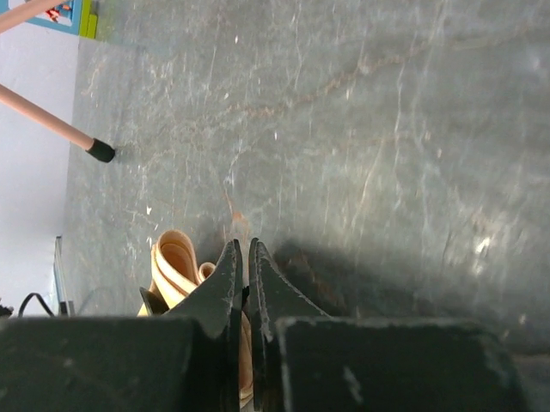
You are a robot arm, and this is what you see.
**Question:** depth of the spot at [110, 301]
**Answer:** around 37.9 cm

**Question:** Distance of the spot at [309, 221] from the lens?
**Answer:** around 13.5 cm

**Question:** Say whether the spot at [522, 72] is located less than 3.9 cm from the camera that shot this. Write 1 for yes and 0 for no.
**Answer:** 0

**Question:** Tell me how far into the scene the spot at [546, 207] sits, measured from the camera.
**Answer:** around 7.9 cm

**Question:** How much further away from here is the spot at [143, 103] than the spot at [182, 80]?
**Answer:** around 6.8 cm

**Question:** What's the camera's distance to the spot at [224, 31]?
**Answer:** around 19.1 cm

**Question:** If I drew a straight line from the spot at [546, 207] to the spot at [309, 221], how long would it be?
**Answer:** around 7.1 cm

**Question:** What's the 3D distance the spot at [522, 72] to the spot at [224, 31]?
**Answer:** around 14.8 cm

